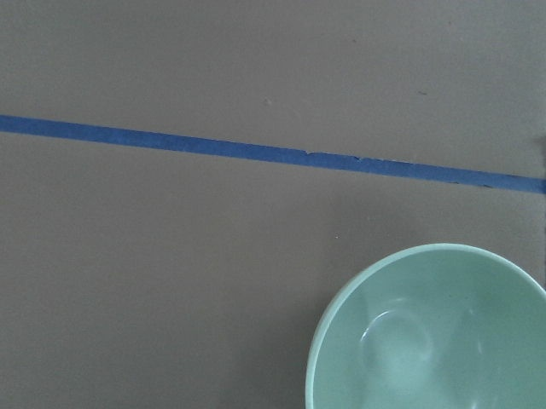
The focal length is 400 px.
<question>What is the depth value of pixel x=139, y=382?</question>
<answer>22.7 centimetres</answer>
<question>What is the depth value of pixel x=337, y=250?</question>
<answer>24.6 centimetres</answer>
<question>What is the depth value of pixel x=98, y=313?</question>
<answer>22.9 centimetres</answer>
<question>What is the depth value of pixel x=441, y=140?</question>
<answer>25.9 centimetres</answer>
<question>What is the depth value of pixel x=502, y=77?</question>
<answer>26.8 centimetres</answer>
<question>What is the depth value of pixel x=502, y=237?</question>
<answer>25.6 centimetres</answer>
